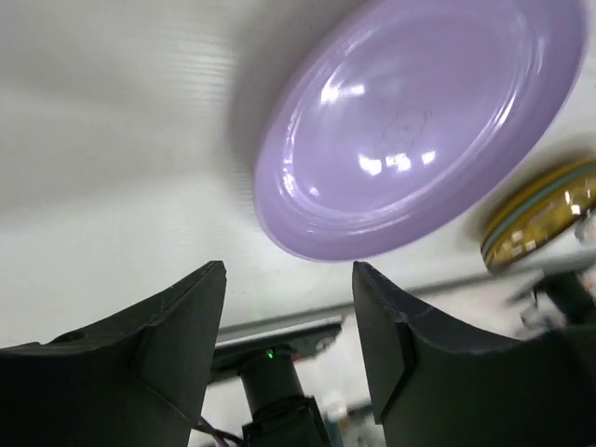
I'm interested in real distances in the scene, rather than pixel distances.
Input: Next, the distance between pixel (156,42) and pixel (442,78). Answer in a sentence.
Output: A string stretched from pixel (156,42) to pixel (442,78) would measure 154 mm.
Input: For this photo, is pixel (156,42) or pixel (467,407) closer to the camera? Answer in a sentence.
Output: Looking at pixel (156,42) and pixel (467,407), the camera sits closer to pixel (467,407).
Input: i need the depth for pixel (32,178)
Answer in a sentence.
Output: From the viewpoint of this photo, pixel (32,178) is 172 mm away.
Input: How far from pixel (467,407) is pixel (182,62)? Answer in a sentence.
Output: Pixel (182,62) and pixel (467,407) sit about 159 mm from each other.
